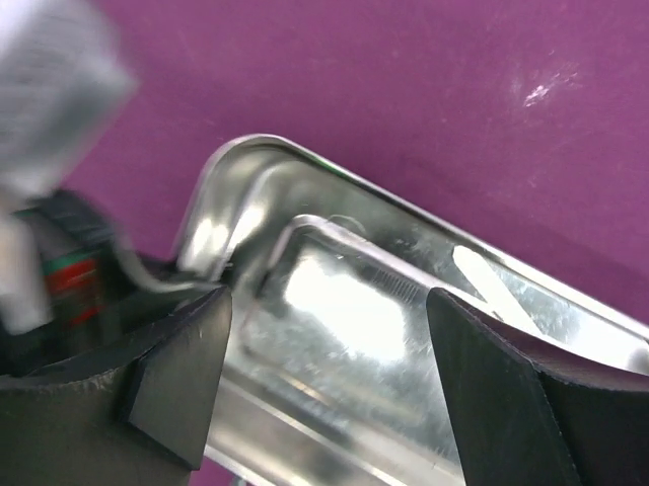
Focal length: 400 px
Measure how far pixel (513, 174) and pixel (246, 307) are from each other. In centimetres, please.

15.8 centimetres.

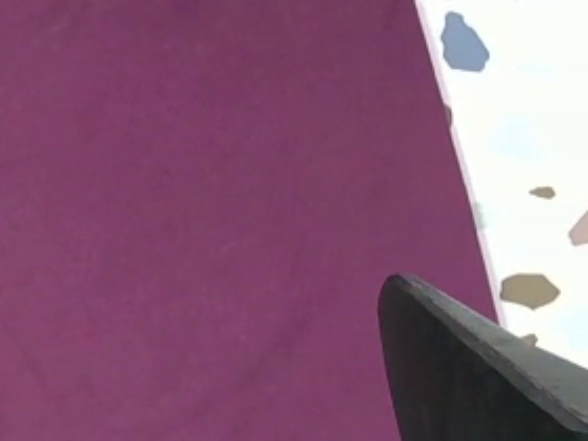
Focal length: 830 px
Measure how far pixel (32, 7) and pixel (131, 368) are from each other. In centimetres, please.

15.0 centimetres.

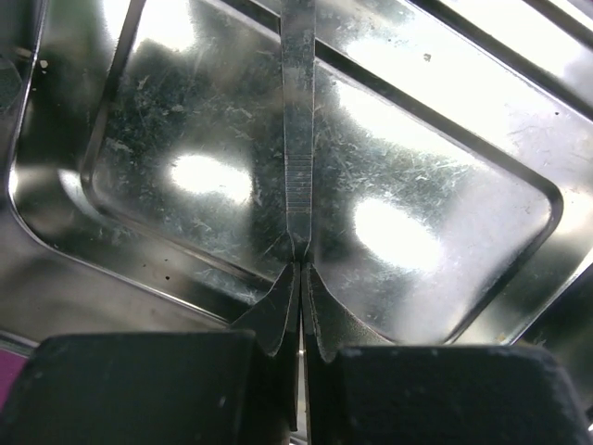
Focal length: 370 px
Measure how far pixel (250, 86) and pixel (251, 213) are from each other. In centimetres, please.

4.6 centimetres.

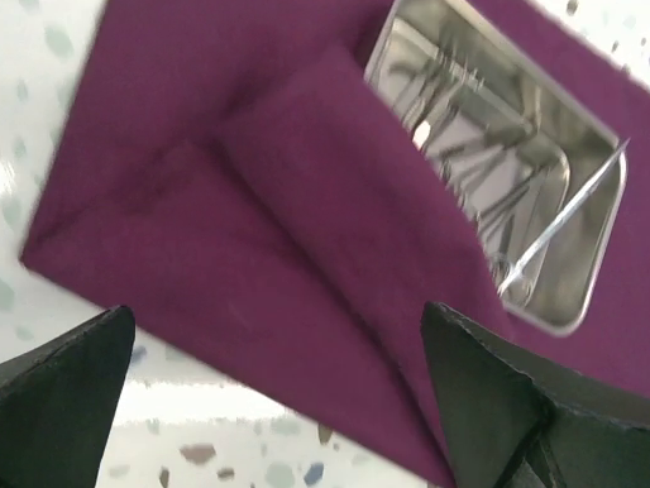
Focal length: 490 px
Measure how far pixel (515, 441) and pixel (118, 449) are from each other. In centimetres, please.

24.0 centimetres.

